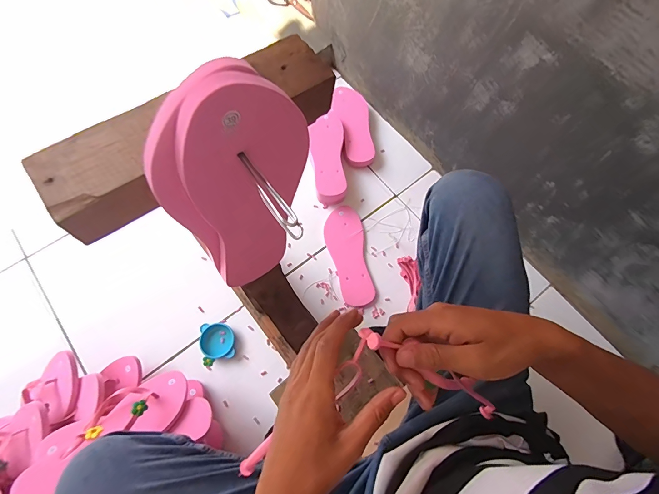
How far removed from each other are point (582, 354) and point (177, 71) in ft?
3.794

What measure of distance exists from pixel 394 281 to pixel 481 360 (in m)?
0.514

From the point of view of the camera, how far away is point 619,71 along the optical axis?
0.469 m

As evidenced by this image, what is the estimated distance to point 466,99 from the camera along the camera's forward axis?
0.701 m

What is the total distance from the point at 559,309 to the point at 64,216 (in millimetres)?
899

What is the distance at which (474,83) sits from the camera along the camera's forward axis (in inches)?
26.23

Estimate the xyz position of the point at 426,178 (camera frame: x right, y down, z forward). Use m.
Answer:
(0.255, -0.181, 0.893)

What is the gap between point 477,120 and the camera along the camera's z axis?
70.7 cm

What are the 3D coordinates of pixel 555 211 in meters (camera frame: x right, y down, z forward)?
(0.446, -0.070, 0.673)

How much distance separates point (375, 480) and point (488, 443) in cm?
14.0

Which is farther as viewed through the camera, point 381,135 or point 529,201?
point 381,135

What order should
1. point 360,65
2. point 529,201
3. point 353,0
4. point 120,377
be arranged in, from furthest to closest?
point 360,65
point 353,0
point 529,201
point 120,377

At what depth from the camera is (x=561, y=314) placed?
0.767 m

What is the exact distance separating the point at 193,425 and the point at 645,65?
32.75 inches

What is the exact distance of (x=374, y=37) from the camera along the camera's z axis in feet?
2.644

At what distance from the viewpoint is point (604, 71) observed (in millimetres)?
483

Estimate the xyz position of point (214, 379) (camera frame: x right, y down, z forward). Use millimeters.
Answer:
(-234, 270, 694)

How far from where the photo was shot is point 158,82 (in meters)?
1.009

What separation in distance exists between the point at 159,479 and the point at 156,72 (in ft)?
3.664

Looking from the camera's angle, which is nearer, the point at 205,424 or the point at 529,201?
the point at 205,424

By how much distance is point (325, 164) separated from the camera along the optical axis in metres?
0.827

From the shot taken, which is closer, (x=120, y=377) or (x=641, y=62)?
(x=641, y=62)

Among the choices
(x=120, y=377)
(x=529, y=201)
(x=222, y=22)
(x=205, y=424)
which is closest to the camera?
(x=205, y=424)
